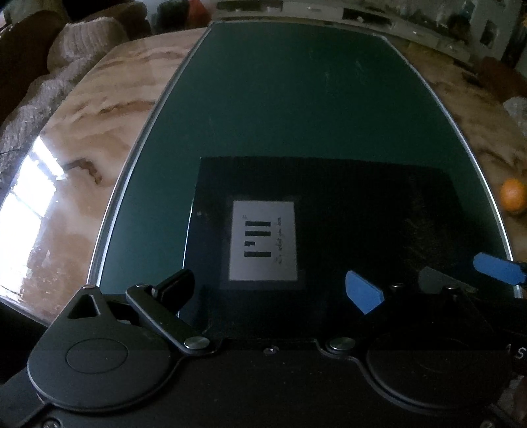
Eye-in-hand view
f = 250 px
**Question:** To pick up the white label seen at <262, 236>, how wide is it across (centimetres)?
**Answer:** Approx. 4.8 centimeters.

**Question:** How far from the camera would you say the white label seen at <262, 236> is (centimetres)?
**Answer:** Approx. 18.3 centimeters.

